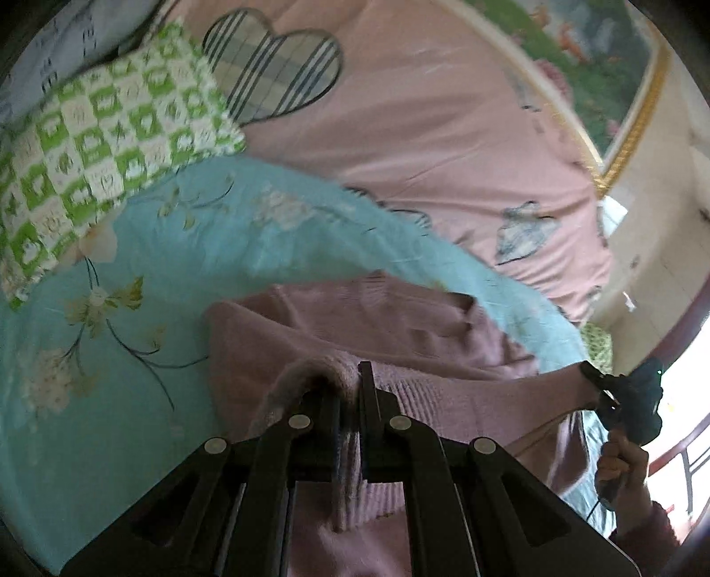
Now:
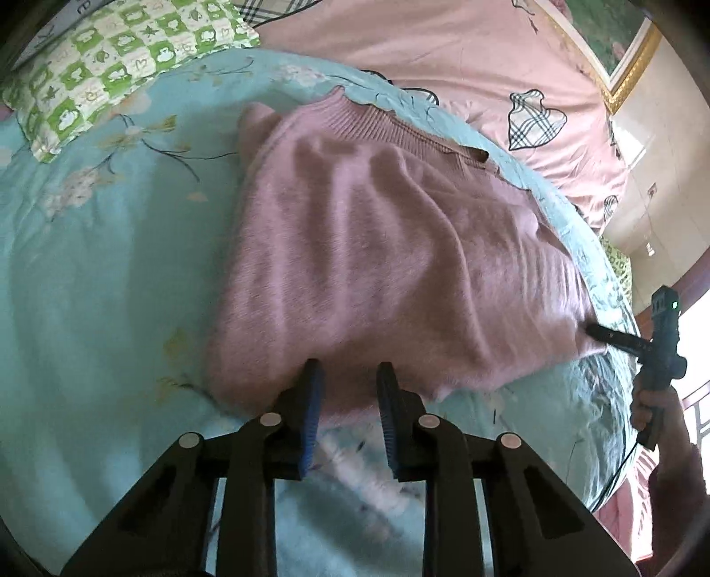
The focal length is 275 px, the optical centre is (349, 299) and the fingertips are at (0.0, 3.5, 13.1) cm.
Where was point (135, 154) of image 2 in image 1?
[102, 346]
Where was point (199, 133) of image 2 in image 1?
[168, 318]
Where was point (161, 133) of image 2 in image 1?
[127, 311]
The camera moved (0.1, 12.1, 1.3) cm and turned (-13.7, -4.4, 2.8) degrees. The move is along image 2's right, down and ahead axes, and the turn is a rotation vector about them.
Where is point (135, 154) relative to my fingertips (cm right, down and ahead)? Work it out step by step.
Match in image 1: (102, 346)
Lens distortion: too large to triangulate
Depth by eye ≈ 14.1 cm
Right of the camera ≈ -16.6 cm
Down from the camera ≈ -11.3 cm
Offset = (right, down, depth) - fingertips = (-16.6, -11.3, 14.1) - (0.0, 3.5, 13.1) = (-16.6, -14.8, 1.0) cm
Between the fingers? no
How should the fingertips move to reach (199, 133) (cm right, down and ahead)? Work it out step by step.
Match in image 1: (168, 318)
Lens distortion: too large to triangulate
Depth by eye ≈ 17.7 cm
Right of the camera ≈ -12.9 cm
Down from the camera ≈ -14.2 cm
Offset = (right, down, depth) - fingertips = (-12.9, -14.2, 17.7) - (0.0, 3.5, 13.1) = (-12.9, -17.7, 4.6) cm
Between the fingers? no
